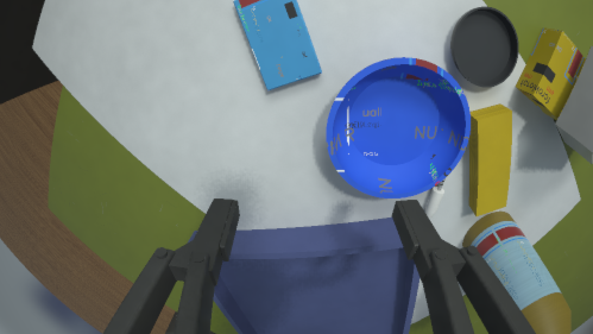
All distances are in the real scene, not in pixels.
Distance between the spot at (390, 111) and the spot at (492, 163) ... 9.1 centimeters
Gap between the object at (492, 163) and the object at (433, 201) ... 2.3 centimeters
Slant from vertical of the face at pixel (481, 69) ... 90°
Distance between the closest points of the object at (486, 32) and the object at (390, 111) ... 1.5 centimeters
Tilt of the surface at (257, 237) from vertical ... 0°
